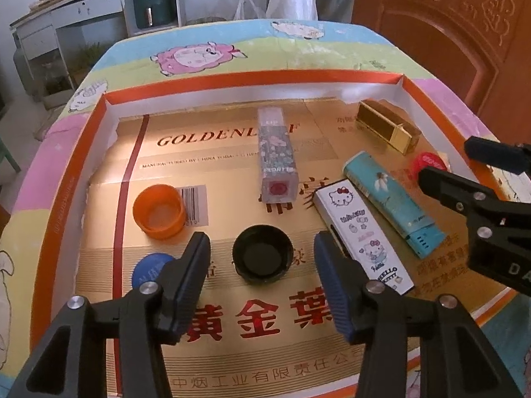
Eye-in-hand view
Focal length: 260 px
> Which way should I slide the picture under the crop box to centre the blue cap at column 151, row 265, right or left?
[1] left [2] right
2
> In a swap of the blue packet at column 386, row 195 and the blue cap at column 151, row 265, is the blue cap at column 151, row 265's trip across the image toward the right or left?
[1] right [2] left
1
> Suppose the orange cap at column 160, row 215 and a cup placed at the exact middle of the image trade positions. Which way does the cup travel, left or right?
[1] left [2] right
1
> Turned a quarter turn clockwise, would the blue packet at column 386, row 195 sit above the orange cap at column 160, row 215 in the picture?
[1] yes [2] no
2
